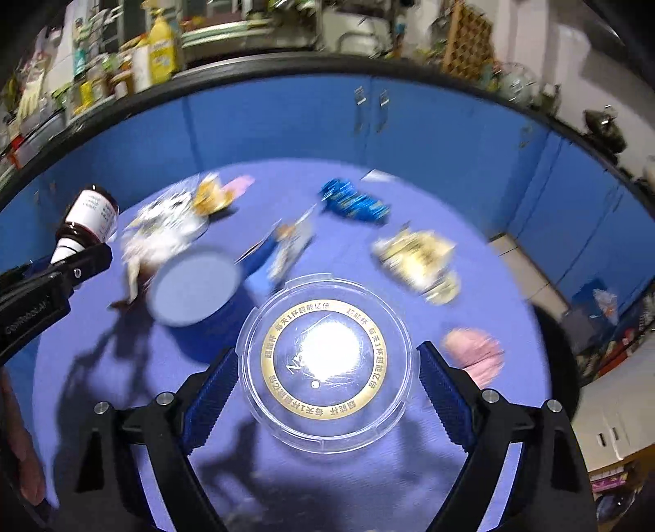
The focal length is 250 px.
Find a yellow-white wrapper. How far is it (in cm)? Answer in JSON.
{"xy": [417, 257], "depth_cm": 22.7}
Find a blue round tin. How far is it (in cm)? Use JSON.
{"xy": [196, 295], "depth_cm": 15.1}
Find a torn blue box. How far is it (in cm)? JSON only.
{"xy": [283, 254], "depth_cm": 21.6}
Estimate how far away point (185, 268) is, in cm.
16.8
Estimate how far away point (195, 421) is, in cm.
6.3
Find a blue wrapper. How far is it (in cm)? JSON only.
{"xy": [351, 204], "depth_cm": 27.1}
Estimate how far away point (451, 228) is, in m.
0.289
